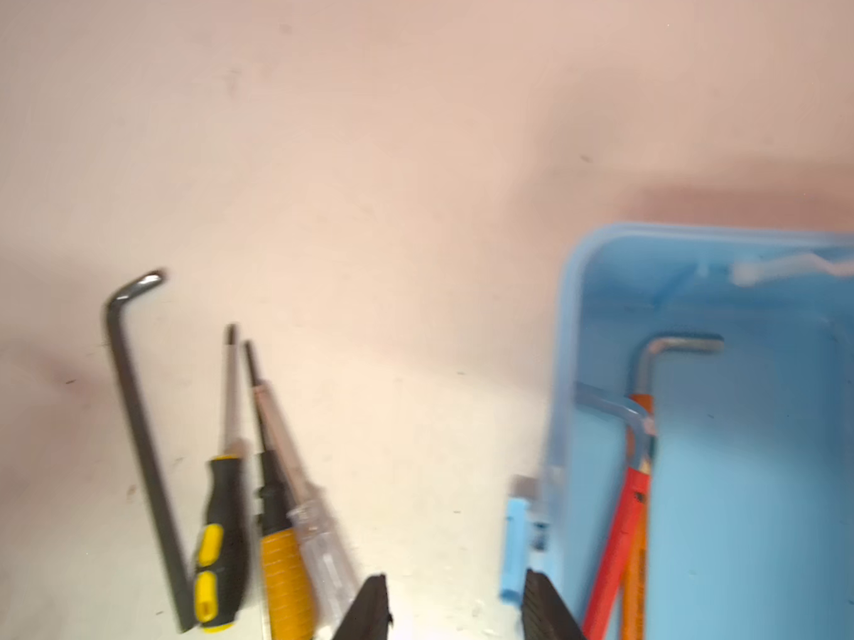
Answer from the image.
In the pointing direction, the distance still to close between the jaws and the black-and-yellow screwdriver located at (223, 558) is 92 millimetres.
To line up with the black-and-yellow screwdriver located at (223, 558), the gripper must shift left.
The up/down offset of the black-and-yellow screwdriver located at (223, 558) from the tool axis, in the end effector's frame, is 100 millimetres down.
